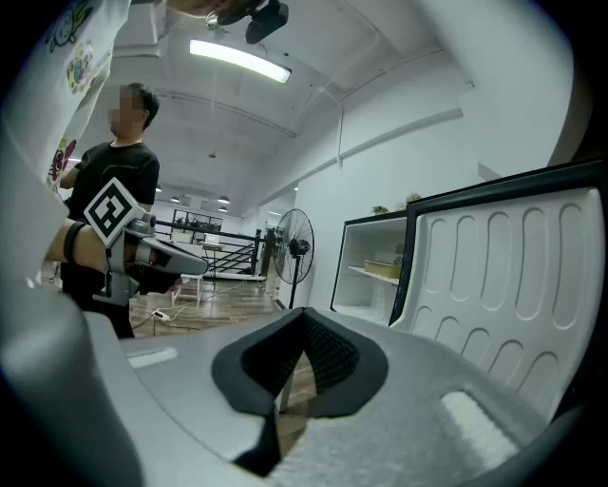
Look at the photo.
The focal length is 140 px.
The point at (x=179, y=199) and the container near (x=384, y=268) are 6075 mm apart.
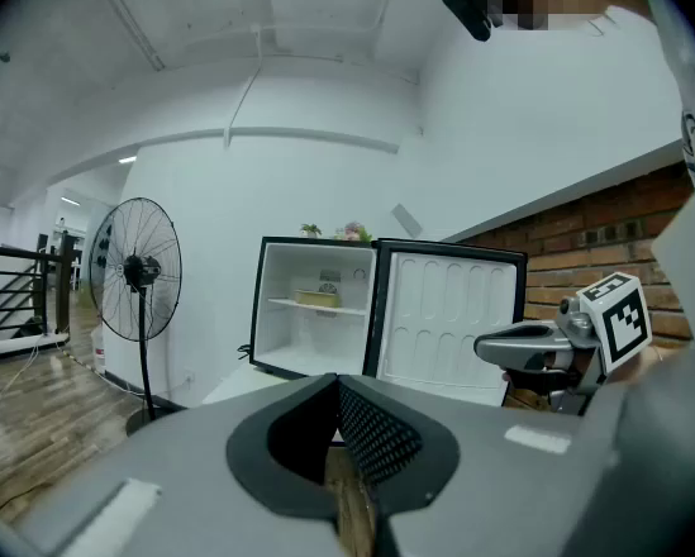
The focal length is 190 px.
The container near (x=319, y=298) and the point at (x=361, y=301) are 187 mm apart.
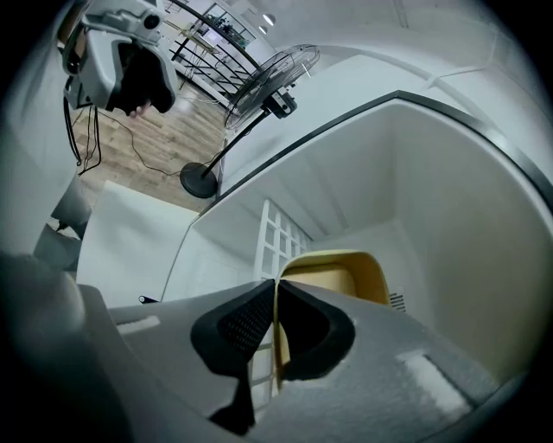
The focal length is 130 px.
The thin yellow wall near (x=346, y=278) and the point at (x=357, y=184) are 119 mm apart.
